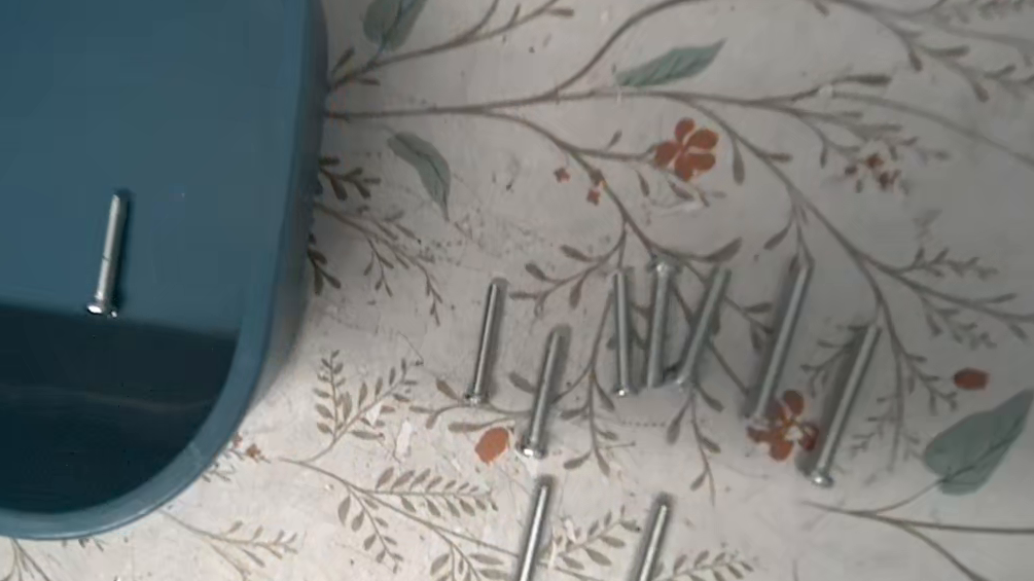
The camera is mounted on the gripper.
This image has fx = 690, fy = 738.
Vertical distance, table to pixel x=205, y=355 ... 0.0 inches.
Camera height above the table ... 8.0 inches.
